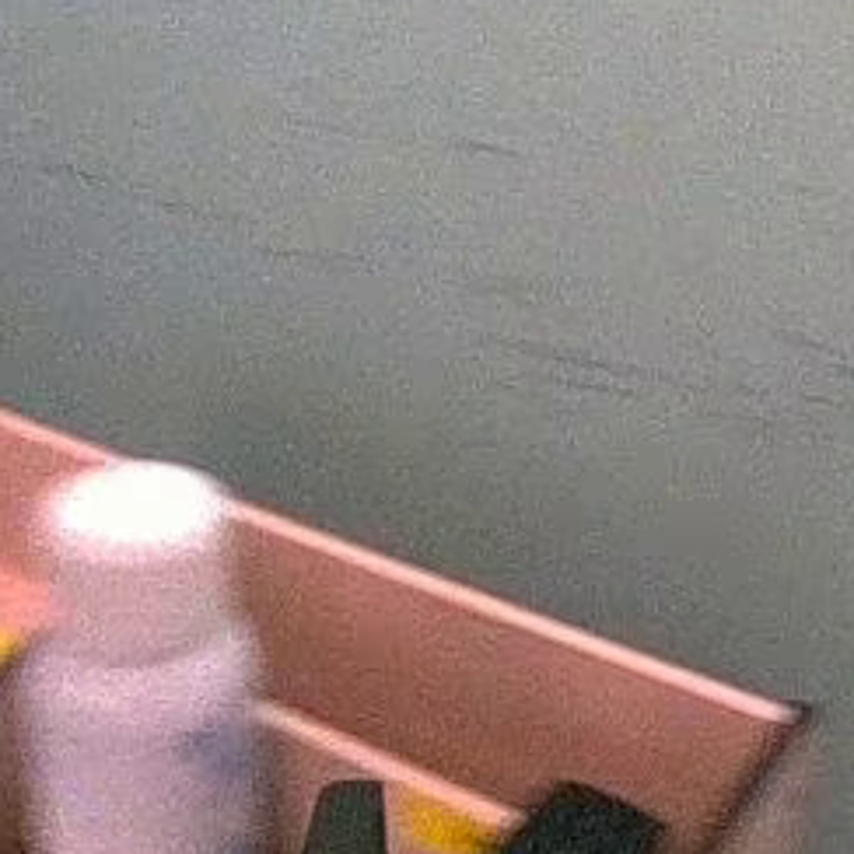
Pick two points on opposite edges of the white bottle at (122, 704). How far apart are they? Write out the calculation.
Real span ≈ 4.4 cm
Opposite edges: (22, 709), (253, 699)
Apparent span = √((253 - 22)² + (709 - 699)²) = 231 px
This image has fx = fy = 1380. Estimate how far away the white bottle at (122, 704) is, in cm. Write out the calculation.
Depth = focal length × real span / apparent span = 1380 × 4.4 / 231 = 26.3 cm
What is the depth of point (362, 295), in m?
0.453
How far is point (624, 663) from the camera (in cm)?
32.3
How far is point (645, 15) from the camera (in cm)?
37.5
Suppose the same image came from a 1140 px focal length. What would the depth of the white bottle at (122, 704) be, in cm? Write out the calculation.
Depth = focal length × real span / apparent span = 1140 × 4.4 / 231 = 21.7 cm
